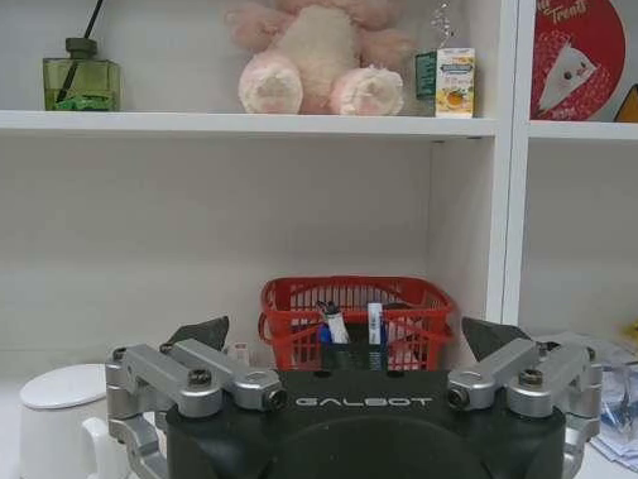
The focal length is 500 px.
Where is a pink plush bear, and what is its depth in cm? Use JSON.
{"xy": [330, 57], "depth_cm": 61.2}
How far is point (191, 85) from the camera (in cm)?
72.9
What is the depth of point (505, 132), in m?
0.531
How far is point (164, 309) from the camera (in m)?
0.764
